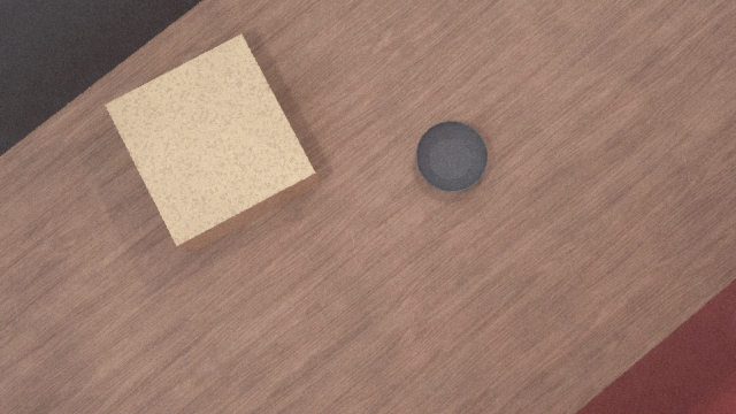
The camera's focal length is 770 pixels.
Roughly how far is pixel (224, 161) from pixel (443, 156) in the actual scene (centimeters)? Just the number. 26.6
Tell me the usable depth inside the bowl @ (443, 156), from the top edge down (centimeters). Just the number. 2.2
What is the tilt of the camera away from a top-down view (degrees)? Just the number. 6
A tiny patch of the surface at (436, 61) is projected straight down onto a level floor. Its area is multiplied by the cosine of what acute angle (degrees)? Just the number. 0
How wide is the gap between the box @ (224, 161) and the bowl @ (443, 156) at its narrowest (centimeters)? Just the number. 11.7
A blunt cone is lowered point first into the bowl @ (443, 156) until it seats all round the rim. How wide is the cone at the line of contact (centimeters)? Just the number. 8.4
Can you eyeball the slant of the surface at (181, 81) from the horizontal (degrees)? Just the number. 0
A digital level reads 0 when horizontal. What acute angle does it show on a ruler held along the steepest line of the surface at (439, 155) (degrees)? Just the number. 0
